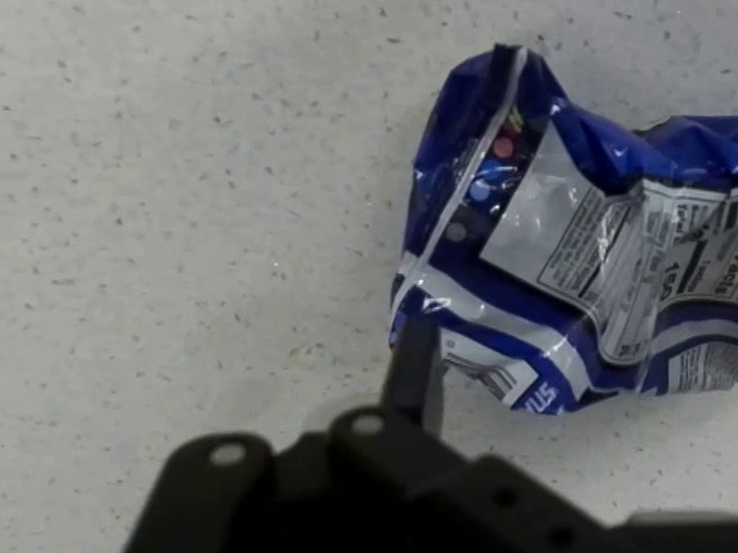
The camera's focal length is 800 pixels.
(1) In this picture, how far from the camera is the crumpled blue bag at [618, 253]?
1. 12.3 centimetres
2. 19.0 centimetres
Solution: 2
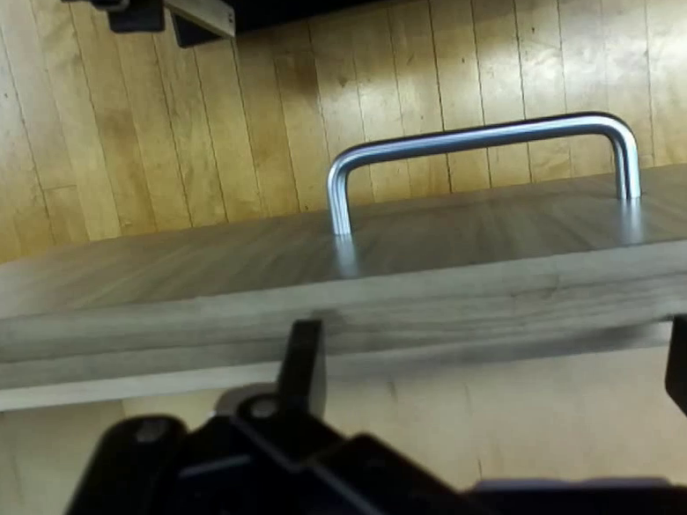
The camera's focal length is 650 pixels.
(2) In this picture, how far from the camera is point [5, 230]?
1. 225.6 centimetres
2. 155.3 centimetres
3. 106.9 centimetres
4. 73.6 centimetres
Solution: 3
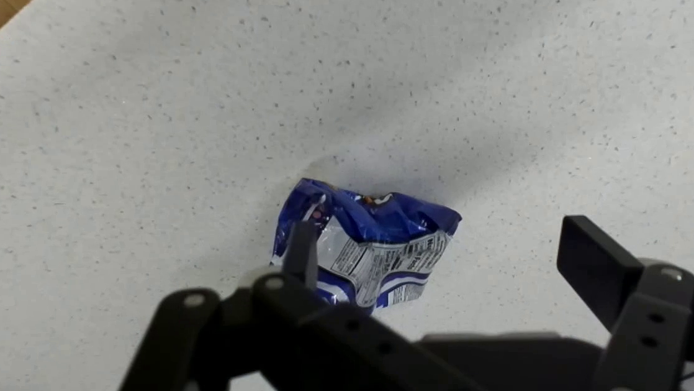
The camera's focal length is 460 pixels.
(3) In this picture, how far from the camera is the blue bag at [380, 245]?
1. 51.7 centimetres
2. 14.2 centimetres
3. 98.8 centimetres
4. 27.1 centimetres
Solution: 4
